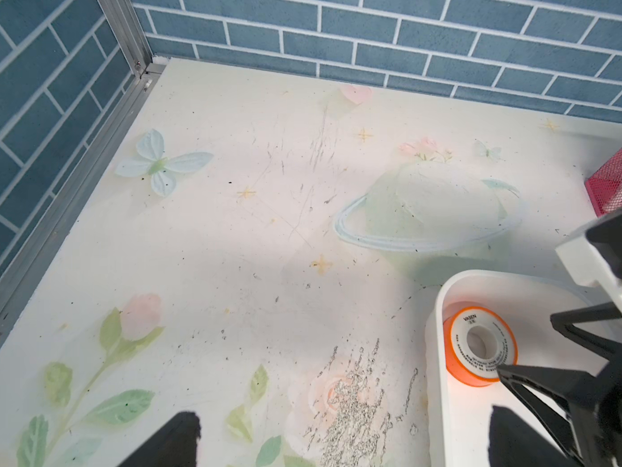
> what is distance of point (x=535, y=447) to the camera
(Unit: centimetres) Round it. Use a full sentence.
In this image, the depth of point (x=535, y=447) is roughly 7 cm.
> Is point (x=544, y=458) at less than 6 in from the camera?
Yes
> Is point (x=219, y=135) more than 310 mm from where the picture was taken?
Yes
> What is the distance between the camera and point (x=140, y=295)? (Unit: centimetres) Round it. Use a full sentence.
The estimated depth of point (x=140, y=295) from the camera is 34 cm.
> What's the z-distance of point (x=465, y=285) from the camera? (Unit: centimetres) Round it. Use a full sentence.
In camera coordinates, point (x=465, y=285) has a depth of 28 cm.
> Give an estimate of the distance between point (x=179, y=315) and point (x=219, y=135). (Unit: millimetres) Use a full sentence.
The vector from point (x=179, y=315) to point (x=219, y=135) has a length of 251 mm.
